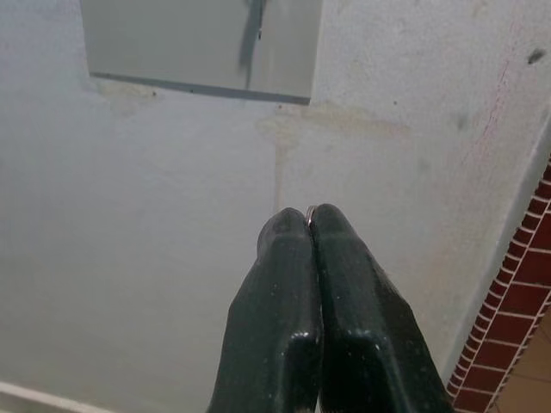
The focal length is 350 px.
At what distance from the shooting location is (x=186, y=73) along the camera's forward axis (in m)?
0.452

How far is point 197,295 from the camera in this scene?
1.986 ft

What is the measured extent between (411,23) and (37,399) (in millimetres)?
1113

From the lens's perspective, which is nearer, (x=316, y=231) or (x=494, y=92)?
(x=316, y=231)

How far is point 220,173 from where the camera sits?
1.649 ft

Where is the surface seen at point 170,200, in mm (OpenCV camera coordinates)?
(-165, 0, 540)

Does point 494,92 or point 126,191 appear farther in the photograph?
point 126,191

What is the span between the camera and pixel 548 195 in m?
0.397

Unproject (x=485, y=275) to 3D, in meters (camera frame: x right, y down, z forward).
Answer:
(0.290, 0.104, 0.476)

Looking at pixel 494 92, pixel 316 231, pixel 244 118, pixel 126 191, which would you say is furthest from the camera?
pixel 126 191

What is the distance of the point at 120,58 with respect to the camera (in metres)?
0.463

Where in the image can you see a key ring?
[309,209]

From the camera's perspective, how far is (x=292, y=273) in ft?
0.215

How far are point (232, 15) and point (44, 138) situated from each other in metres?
0.362

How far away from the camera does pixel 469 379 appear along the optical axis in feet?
1.688

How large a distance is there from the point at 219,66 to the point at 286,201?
0.200m

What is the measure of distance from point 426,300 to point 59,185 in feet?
2.001

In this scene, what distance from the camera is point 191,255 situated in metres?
0.573
